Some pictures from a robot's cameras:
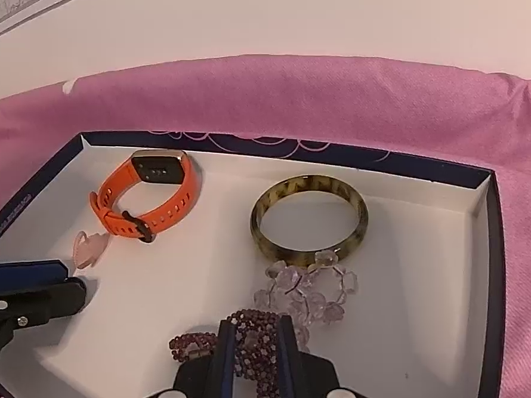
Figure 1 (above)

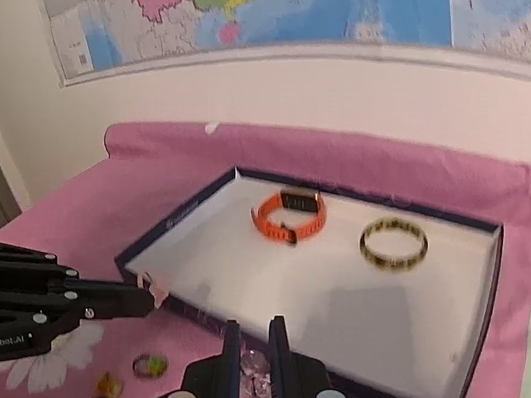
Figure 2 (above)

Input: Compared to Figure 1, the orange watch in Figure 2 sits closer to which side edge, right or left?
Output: right
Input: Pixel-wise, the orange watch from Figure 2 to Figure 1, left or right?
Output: left
